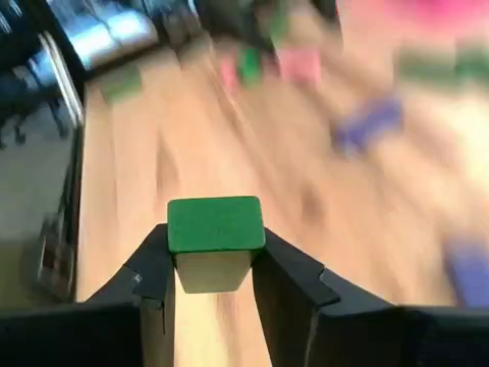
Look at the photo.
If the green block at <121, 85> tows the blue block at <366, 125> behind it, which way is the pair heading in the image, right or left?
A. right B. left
B. left
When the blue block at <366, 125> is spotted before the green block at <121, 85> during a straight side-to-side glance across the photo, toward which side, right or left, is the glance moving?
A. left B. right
A. left
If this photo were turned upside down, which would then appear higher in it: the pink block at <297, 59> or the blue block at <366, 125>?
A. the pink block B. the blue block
B. the blue block
